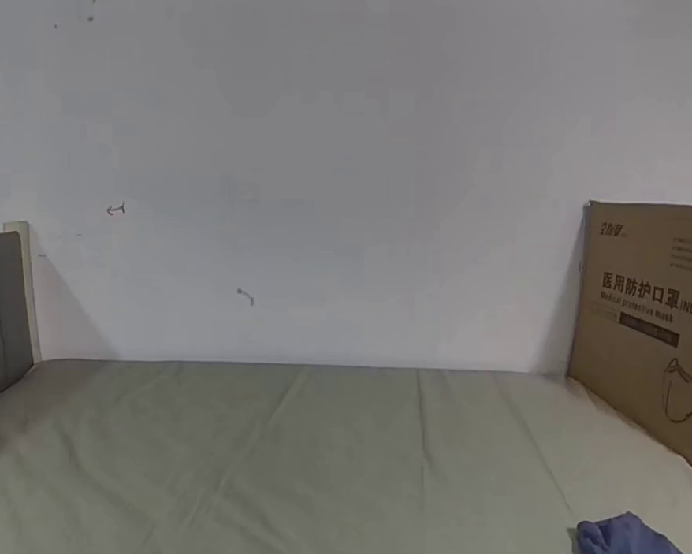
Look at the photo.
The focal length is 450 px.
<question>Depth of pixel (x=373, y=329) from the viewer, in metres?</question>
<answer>1.12 m</answer>
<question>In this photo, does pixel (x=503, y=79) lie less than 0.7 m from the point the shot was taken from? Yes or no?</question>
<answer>no</answer>
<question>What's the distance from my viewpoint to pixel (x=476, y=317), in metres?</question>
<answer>1.15 m</answer>
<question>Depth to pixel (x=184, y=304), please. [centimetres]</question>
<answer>106 cm</answer>
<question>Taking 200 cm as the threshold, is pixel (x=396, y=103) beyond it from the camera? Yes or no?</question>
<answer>no</answer>
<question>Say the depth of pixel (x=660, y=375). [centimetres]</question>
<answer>84 cm</answer>
